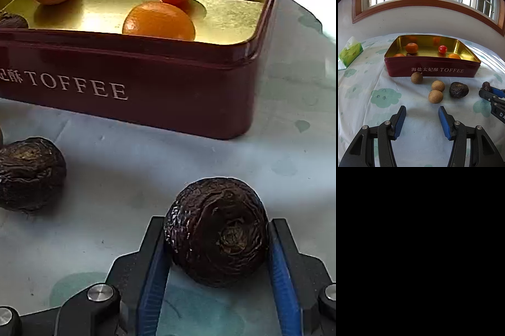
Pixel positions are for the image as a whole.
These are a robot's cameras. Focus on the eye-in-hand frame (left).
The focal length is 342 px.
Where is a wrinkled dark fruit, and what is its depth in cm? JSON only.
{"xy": [215, 230], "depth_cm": 10.5}
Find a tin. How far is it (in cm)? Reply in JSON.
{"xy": [87, 81], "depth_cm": 15.0}
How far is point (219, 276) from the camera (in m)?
0.10
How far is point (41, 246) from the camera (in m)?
0.12
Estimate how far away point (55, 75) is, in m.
0.15
